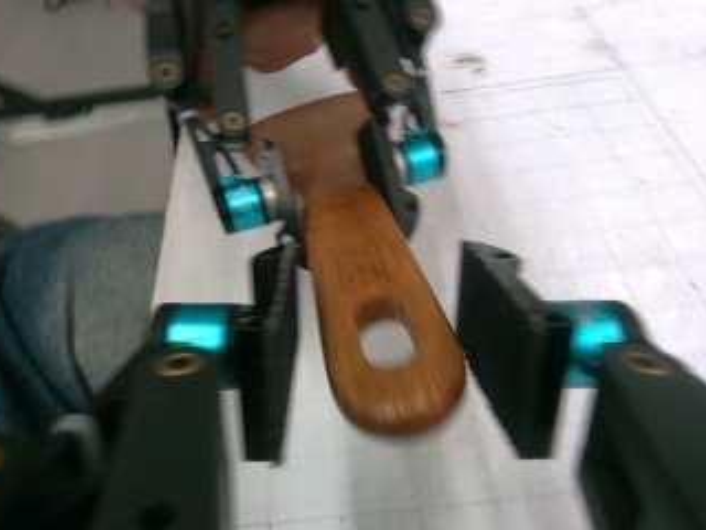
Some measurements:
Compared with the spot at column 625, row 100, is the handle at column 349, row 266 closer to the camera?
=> Yes
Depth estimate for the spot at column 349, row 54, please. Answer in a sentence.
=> Its depth is about 15.8 centimetres.
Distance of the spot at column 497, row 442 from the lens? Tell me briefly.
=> Somewhere near 16.2 centimetres.
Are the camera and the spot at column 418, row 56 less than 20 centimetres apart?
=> Yes
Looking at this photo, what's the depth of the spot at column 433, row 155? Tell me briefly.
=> Somewhere near 14.9 centimetres.
